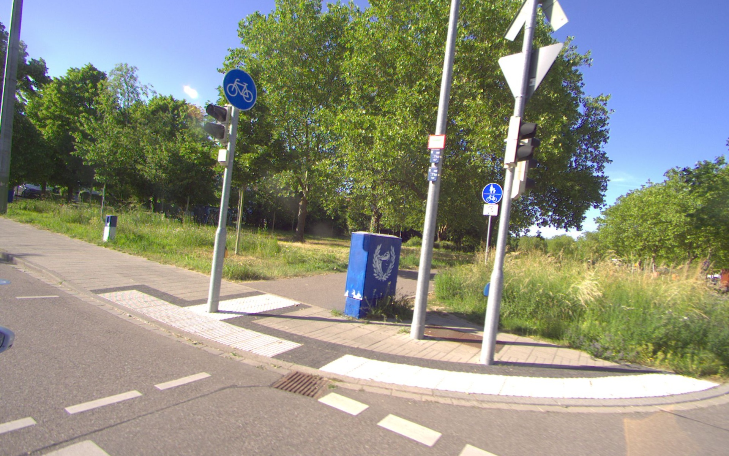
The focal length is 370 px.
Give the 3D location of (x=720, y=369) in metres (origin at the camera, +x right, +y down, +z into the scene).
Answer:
(5.05, 1.80, 5.34)

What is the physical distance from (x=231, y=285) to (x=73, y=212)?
14.6 m

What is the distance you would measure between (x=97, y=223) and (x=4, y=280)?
9.69m

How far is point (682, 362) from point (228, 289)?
7.76 meters

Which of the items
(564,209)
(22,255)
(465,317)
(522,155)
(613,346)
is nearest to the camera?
(522,155)

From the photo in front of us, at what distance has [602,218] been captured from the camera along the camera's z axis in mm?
56600

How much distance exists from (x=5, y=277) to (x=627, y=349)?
35.1 ft

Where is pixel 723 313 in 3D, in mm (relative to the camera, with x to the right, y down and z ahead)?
(6613, 1342, 6942)

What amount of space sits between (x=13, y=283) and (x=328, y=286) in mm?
5745

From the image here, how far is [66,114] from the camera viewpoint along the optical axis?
31787 mm

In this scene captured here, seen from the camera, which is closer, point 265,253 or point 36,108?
point 265,253

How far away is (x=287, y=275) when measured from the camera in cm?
963

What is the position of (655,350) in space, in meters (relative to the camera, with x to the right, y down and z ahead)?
(4.55, 1.69, 5.88)

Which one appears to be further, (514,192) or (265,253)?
(265,253)

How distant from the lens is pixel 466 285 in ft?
28.3

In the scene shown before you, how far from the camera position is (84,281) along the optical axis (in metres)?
7.01

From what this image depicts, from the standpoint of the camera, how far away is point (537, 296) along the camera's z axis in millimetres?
7114

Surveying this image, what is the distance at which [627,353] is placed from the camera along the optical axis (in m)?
5.56

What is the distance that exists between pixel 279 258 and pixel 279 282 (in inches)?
166

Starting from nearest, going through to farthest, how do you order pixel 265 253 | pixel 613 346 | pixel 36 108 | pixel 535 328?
pixel 613 346
pixel 535 328
pixel 265 253
pixel 36 108

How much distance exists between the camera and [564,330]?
20.9 feet

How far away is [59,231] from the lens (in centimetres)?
1390

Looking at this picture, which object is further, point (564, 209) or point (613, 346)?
point (564, 209)
